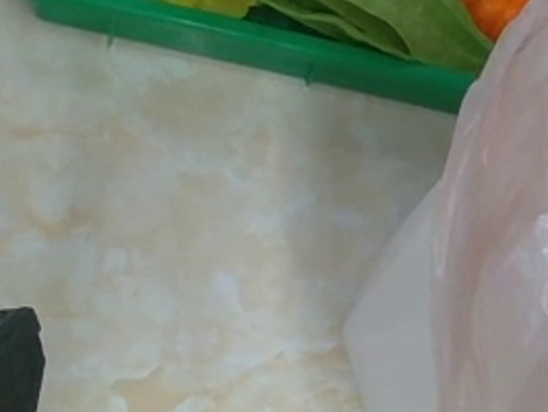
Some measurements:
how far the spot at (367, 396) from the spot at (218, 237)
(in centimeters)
13 cm
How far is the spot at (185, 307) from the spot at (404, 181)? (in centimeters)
16 cm
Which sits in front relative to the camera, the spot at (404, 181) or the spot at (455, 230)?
The spot at (455, 230)
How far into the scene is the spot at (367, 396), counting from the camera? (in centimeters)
51 cm
